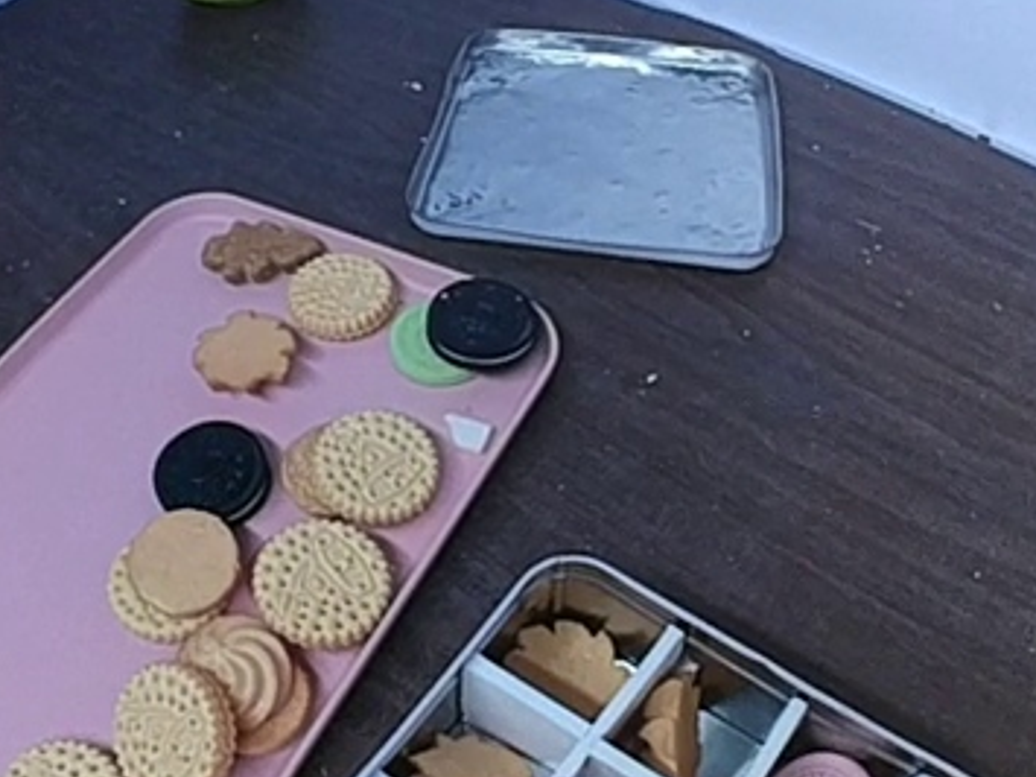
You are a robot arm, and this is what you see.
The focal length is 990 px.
Q1. If the arm picks up objects in order from the right of the image to the left, which does it grab first, the brown flower cookie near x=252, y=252 or the black round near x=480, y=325?
A1. the black round

Q2. Hit the brown flower cookie from its right side, as seen in the image: would it move toward the picture's middle?
A2. no

